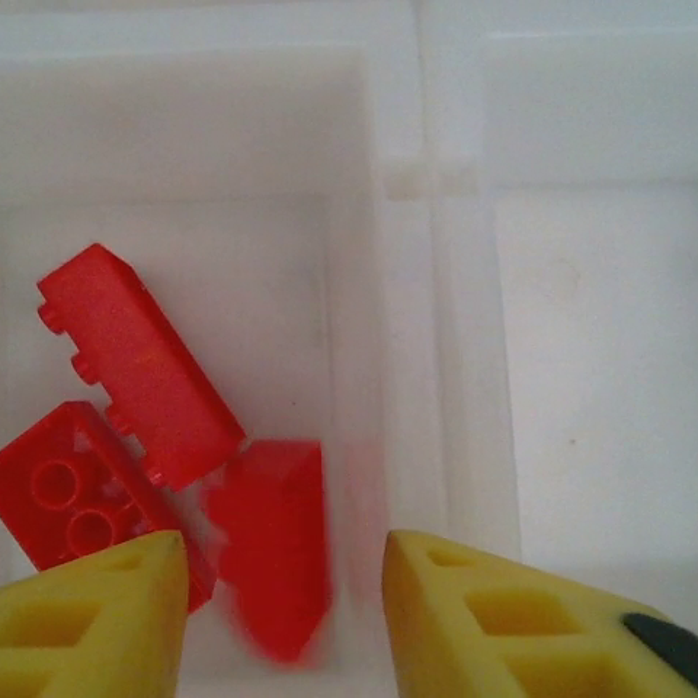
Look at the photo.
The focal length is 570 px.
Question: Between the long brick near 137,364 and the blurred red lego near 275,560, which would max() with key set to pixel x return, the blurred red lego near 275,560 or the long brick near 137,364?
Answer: the blurred red lego

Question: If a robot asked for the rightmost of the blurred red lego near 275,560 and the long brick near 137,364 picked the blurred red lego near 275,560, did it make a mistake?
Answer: no

